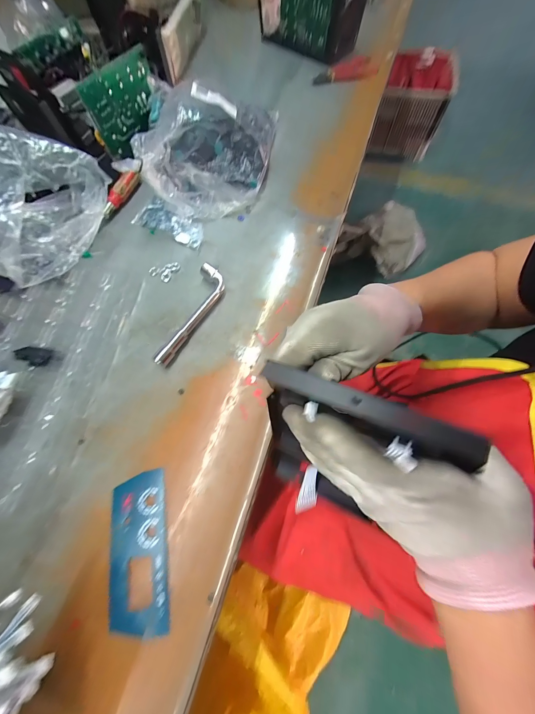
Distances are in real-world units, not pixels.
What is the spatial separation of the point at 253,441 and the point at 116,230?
16.38 inches

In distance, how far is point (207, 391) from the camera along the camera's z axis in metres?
0.343

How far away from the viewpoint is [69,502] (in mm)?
295

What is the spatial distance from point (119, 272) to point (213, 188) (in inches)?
8.08

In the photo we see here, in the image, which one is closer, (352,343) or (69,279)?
(352,343)

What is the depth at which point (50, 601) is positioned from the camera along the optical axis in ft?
0.851

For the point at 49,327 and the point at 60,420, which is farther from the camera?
the point at 49,327

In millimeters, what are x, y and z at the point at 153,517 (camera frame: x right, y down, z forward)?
(-124, 172, 288)

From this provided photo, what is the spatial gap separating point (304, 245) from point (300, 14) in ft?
2.304

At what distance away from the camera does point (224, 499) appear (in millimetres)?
302

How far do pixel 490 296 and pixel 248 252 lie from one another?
1.030ft

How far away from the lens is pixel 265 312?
0.381 m

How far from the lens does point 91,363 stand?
35.0cm

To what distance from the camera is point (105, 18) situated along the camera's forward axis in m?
0.514

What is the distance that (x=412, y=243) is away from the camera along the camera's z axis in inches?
47.29

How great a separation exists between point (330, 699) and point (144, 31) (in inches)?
65.53

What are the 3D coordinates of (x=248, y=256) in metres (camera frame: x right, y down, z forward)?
(-0.032, -0.157, 0.418)

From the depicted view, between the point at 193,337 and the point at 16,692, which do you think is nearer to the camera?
the point at 16,692

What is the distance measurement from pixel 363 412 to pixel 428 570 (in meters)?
0.122

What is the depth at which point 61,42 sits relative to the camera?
1.526ft

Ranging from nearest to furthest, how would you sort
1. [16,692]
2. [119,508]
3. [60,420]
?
[16,692] → [119,508] → [60,420]

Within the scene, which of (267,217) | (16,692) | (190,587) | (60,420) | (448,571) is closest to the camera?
(448,571)

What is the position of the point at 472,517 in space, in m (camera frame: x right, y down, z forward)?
(0.116, 0.091, 0.156)
